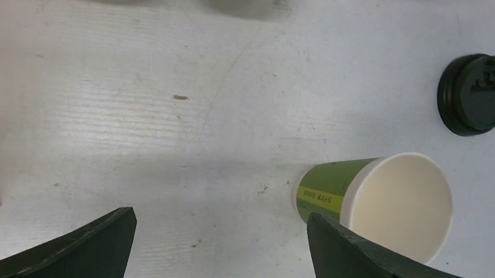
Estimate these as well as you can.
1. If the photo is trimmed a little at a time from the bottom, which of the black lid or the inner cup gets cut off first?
the inner cup
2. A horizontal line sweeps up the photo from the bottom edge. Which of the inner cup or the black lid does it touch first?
the inner cup
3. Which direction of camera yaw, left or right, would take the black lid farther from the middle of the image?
left
